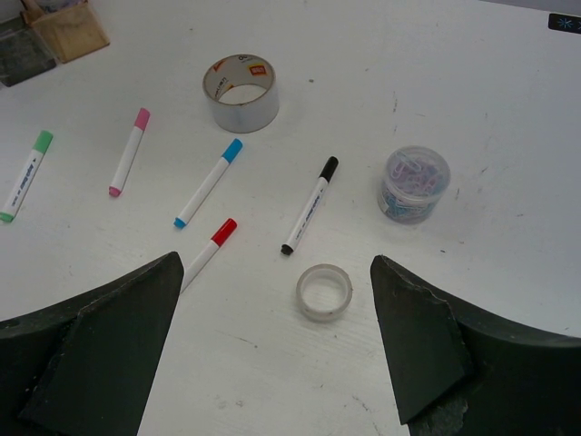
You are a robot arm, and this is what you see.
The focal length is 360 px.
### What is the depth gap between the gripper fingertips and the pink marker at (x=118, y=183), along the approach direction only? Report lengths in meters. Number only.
0.20

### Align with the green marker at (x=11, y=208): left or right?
left

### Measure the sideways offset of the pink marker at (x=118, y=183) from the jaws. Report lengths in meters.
left by 0.19

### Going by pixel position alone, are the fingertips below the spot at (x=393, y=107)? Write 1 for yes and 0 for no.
1

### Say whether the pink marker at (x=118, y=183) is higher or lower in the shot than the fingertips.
higher

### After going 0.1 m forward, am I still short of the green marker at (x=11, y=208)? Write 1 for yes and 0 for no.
1

